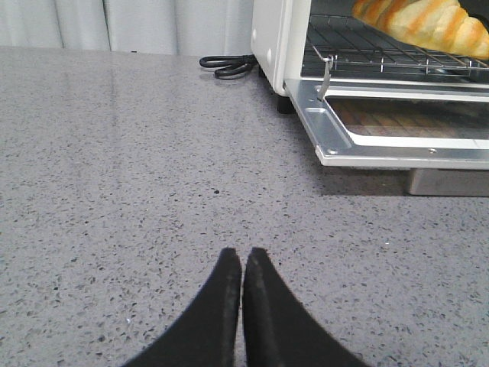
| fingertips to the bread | 36cm |
